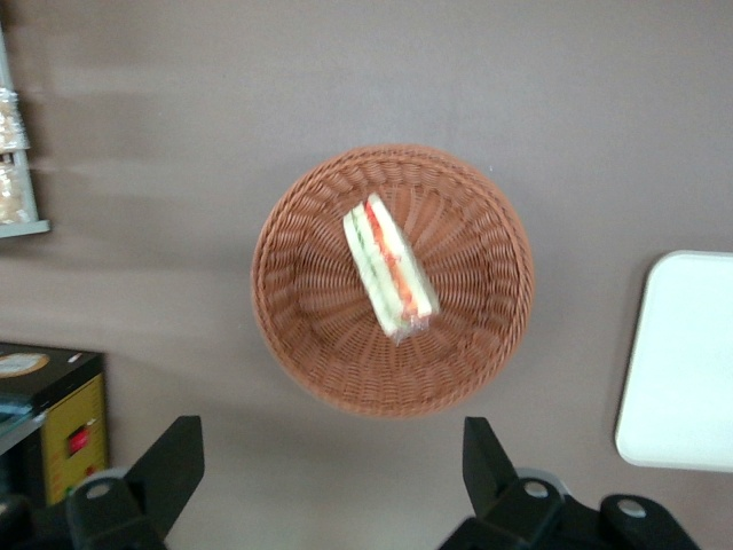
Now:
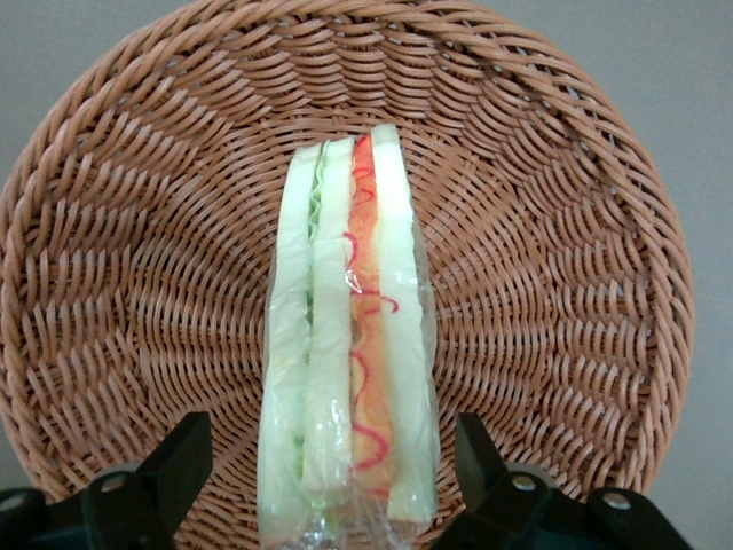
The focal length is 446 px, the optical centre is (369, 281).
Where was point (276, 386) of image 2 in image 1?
[374, 295]
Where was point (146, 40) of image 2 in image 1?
[280, 205]
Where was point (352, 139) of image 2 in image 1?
[362, 204]
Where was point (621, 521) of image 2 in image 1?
on the gripper
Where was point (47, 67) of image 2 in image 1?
[229, 224]
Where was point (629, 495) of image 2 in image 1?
on the gripper
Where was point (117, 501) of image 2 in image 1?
on the gripper
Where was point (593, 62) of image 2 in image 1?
[447, 123]
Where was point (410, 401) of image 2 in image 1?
[413, 284]
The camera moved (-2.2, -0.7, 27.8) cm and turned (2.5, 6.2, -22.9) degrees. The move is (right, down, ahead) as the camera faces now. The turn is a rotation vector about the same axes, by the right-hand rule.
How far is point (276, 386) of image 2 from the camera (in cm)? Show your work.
Same point in image 1: (374, 295)
Lens distortion: small
With the camera's turn undone = (374, 295) rotated by (-2.5, -6.2, 22.9) degrees = (317, 305)
Parallax in y = 305 - 386 = -81 px
Pixels from centre = 305 - 281 = 24 px
Depth = (focal length · move down - pixels from centre · move ahead) / parallax = (446 · (-0.7) - 24 · 27.8) / (-81) = (-312.2 - 667.2) / (-81) = -979.4 / (-81) = 12.1 cm
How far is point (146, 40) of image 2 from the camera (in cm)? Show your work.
Same point in image 1: (280, 205)
Lens distortion: small
With the camera's turn undone = (280, 205) rotated by (-2.5, -6.2, 22.9) degrees = (265, 184)
Parallax in y = 184 - 40 = 144 px
Pixels from centre = 184 - 281 = -97 px
Depth = (focal length · move down - pixels from centre · move ahead) / parallax = (446 · (-0.7) - (-97) · 27.8) / 144 = (-312.2 - (-2696.6)) / 144 = 2384.4 / 144 = 16.6 cm
